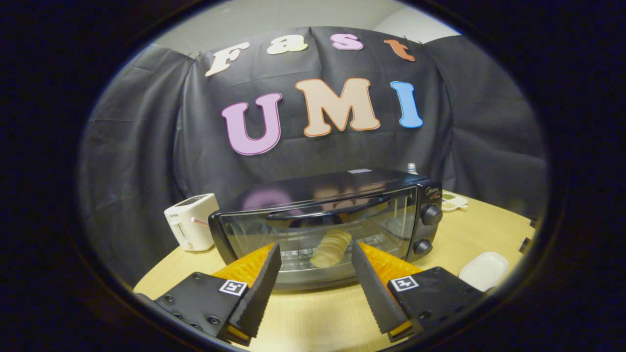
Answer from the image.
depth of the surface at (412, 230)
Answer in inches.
It's 8.1 in away.
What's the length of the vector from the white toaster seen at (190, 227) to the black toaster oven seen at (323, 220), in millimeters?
They're about 400 mm apart.
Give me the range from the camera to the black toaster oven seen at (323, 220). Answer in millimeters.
Close to 155 mm.
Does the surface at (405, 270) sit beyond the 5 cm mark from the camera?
yes
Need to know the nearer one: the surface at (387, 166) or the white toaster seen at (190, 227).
It's the white toaster seen at (190, 227).
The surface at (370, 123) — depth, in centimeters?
The camera is 65.0 cm from the surface at (370, 123).
